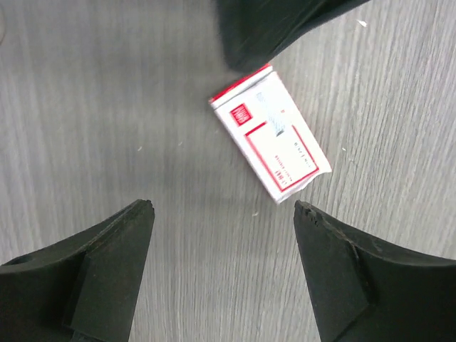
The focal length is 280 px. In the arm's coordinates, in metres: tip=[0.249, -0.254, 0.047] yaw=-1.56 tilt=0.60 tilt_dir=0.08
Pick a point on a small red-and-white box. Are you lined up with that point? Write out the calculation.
Small red-and-white box: pixel (271, 136)
Spot straight below the gripper: (225, 187)
Error right in the image ≈ 0.026 m
Error up in the image ≈ 0.035 m
Image right, in the arm's axes = (cos(yaw), sin(yaw)) = (cos(-1.56), sin(-1.56)) = (0.011, -1.000)
Image up, in the arm's axes = (-sin(yaw), cos(yaw)) = (1.000, 0.011)
Move = error right × image right + error up × image up = 0.026 × (0.011, -1.000) + 0.035 × (1.000, 0.011) = (0.035, -0.026) m
Target = tip + move = (0.249, -0.254) + (0.035, -0.026) = (0.284, -0.280) m
Distance to move = √(0.035² + (-0.026)²) = 0.044 m
Lined up (within 0.02 m)? 0.044 ≥ 0.02, so no
